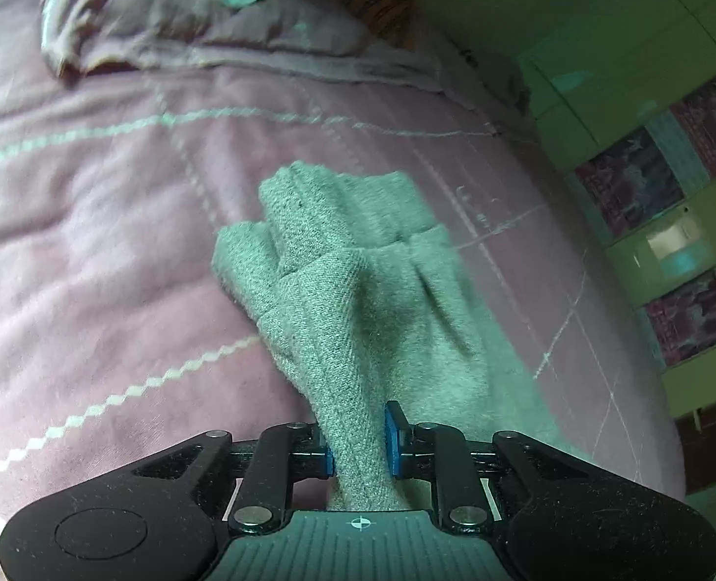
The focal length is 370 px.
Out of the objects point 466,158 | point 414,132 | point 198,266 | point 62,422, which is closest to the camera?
point 62,422

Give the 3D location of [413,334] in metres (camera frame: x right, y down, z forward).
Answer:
(0.027, 0.021, 0.175)

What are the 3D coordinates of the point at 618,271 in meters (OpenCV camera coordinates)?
(1.309, -0.130, 1.517)

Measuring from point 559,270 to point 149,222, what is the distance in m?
0.496

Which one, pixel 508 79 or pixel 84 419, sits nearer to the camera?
pixel 84 419

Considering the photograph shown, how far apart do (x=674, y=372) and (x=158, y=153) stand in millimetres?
2265

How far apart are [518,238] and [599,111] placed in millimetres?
1579

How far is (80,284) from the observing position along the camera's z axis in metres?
0.099

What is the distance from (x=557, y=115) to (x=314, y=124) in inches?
69.48

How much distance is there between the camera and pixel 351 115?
29.7 centimetres

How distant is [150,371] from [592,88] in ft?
6.526

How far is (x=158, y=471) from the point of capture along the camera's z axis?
0.233 feet

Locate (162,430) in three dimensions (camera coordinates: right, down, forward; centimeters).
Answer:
(-6.0, 4.1, 9.5)

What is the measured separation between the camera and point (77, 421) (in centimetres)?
7.9

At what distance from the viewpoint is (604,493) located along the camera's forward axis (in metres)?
0.056

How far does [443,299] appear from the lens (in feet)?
0.625

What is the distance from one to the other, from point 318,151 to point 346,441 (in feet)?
0.618

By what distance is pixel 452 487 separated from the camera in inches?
2.66

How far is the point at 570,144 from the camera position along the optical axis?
149.1cm

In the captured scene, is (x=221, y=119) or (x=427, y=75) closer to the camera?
(x=221, y=119)

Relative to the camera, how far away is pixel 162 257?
0.126 m

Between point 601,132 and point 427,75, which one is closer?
point 427,75

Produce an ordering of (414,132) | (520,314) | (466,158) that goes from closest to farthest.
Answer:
(520,314) → (414,132) → (466,158)
